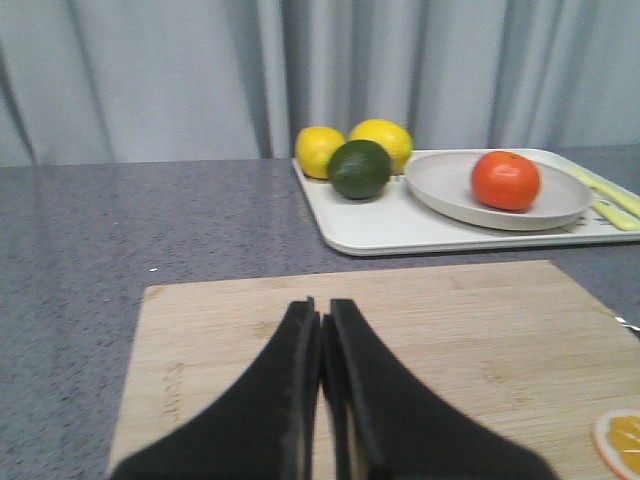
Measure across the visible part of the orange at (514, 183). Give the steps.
Physical size ≈ 6.9 cm
Endpoints: (473, 169), (538, 191)
Size in pixels = √((538 − 473)² + (191 − 169)²) = 69 px
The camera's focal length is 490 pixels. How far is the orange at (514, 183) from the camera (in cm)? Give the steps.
Distance = focal length × physical size ÷ size in pixels = 490 × 6.9 ÷ 69 = 49.0 cm
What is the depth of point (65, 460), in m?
0.249
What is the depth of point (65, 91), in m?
0.589
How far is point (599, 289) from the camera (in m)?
0.413
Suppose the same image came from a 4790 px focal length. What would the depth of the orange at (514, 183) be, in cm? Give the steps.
Distance = focal length × physical size ÷ size in pixels = 4790 × 6.9 ÷ 69 = 479.0 cm
